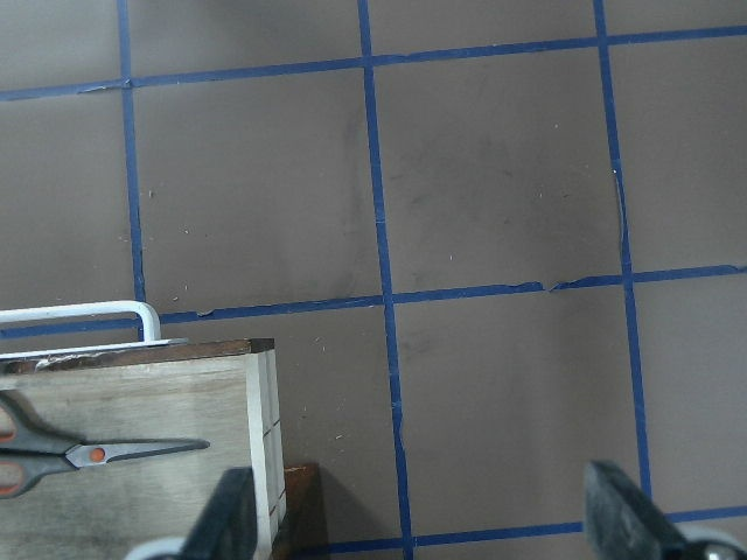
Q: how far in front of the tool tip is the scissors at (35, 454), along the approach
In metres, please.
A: approximately 0.228 m
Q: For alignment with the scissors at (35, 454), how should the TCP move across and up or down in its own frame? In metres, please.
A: left by 0.266 m, down by 0.095 m
